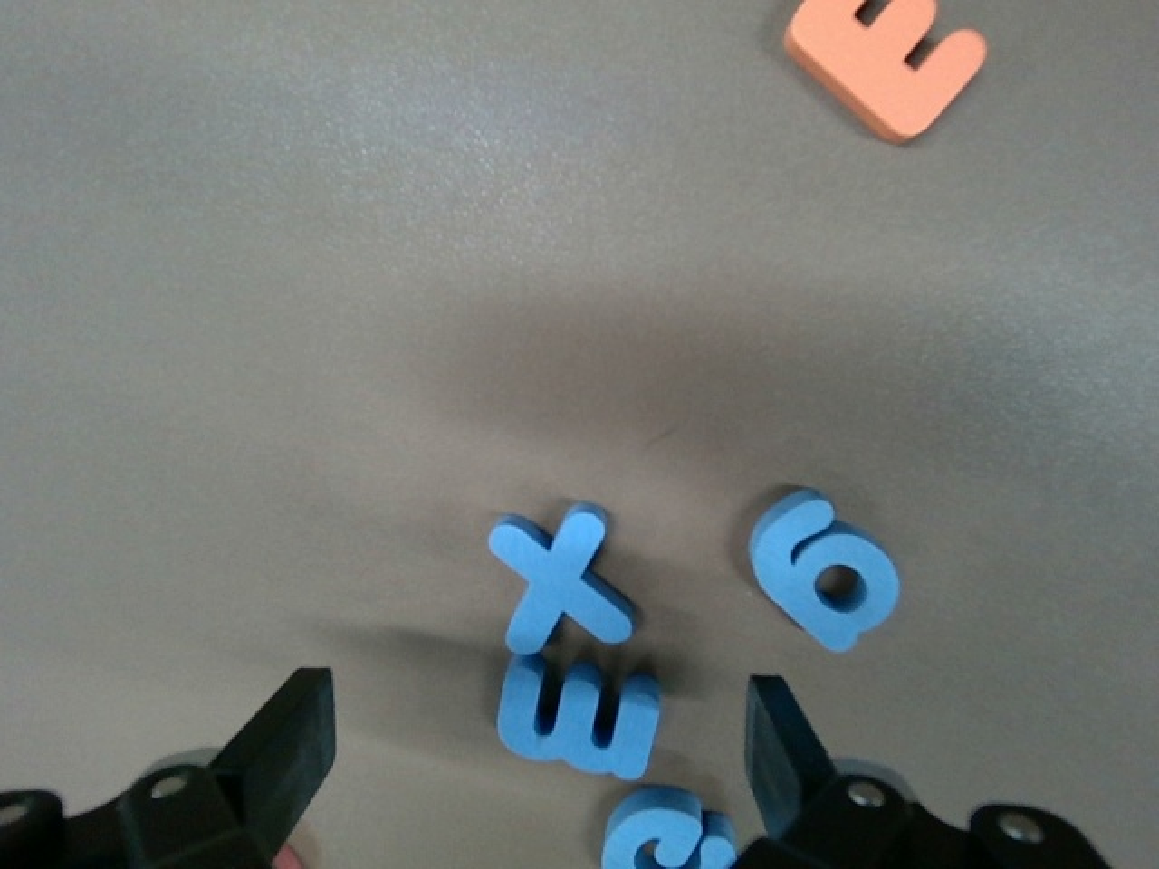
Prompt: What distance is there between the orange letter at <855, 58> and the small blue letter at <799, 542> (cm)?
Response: I get 9.4 cm.

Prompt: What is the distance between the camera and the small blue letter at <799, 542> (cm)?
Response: It's about 15.2 cm away.

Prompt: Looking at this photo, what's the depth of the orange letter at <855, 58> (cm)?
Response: Depth: 12.4 cm.

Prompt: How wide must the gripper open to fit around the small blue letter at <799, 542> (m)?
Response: Probably around 0.023 m.

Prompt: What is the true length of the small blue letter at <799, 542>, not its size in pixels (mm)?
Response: Approximately 34 mm.

